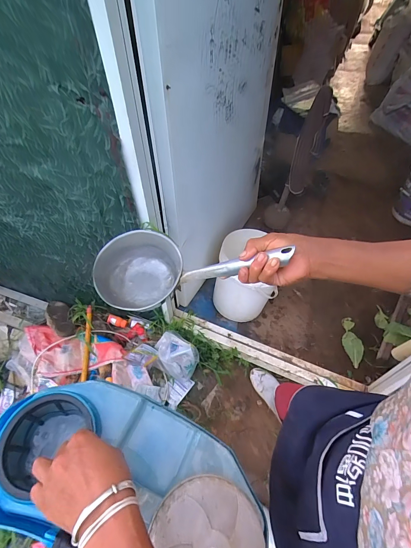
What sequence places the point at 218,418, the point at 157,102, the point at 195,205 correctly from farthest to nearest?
the point at 195,205 > the point at 218,418 > the point at 157,102

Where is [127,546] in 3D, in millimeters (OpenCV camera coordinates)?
(-65, 226, 234)

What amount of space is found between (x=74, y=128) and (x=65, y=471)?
2.064ft

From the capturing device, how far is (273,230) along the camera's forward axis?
1736 mm

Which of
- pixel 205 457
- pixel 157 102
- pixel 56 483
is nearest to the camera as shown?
pixel 56 483

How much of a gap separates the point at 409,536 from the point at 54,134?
2.664 feet

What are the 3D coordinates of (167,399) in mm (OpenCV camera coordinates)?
(-158, 515, 1159)

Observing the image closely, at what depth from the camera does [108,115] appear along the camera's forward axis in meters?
0.569

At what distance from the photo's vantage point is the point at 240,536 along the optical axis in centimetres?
31.1

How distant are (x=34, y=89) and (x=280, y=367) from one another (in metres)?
1.151

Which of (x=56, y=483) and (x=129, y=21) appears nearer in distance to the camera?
(x=56, y=483)

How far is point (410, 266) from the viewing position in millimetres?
379

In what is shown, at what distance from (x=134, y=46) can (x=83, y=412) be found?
2.102 feet

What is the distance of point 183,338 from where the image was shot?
1.206 metres

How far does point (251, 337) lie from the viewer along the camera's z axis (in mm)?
1328

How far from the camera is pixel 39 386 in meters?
1.144

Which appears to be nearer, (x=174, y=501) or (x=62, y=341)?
(x=174, y=501)

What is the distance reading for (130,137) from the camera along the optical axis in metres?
0.615

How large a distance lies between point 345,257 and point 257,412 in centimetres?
98.0

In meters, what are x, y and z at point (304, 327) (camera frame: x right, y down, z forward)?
(0.482, 0.261, 1.366)

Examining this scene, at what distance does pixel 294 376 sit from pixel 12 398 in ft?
3.864

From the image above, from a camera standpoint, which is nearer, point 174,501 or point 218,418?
point 174,501

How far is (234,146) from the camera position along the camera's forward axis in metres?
1.304
